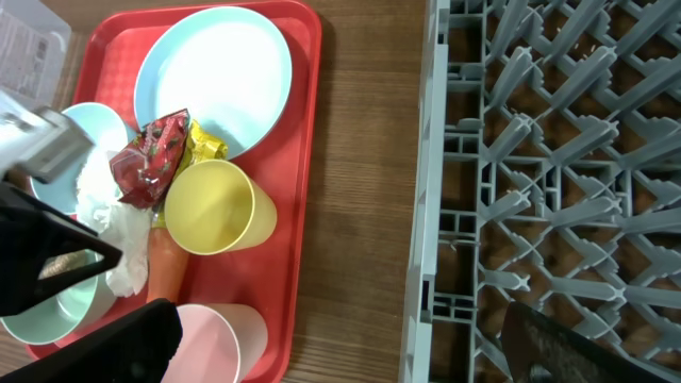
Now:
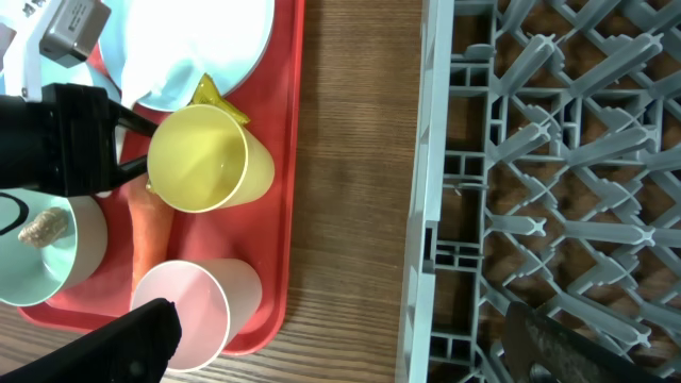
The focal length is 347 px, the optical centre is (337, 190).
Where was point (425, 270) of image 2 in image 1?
[422, 320]
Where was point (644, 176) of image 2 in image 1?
[620, 237]
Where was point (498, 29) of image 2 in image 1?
[486, 105]
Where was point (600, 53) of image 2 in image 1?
[575, 129]
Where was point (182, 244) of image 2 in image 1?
[194, 290]
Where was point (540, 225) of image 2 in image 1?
[524, 280]
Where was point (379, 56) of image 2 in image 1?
[382, 124]
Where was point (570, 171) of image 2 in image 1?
[555, 231]
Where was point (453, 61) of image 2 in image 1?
[447, 131]
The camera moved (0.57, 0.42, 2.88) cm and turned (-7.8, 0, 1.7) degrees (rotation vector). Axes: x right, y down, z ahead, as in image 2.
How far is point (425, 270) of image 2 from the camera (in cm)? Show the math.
Match in image 1: (422, 320)
Lens distortion: small
Without the rotation = (422, 320) rotated by (7.8, 0, -1.7) degrees = (422, 266)
Parallax in y = 266 - 270 = -4 px, too small to triangulate
Depth by eye ≈ 19.2 cm
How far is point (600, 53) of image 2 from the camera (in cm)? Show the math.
Match in image 1: (575, 129)
Lens distortion: small
Without the rotation = (575, 129) rotated by (7.8, 0, -1.7) degrees = (581, 71)
Parallax in x = 581 - 600 = -19 px
Pixels from centre = 581 - 337 = 244 px
Depth = (focal length · move right - pixels from centre · move ahead) / parallax = (347 · 0.57 - 244 · 2.88) / (-19) = (197.79 - 702.72) / (-19) = -504.93 / (-19) = 26.6 cm
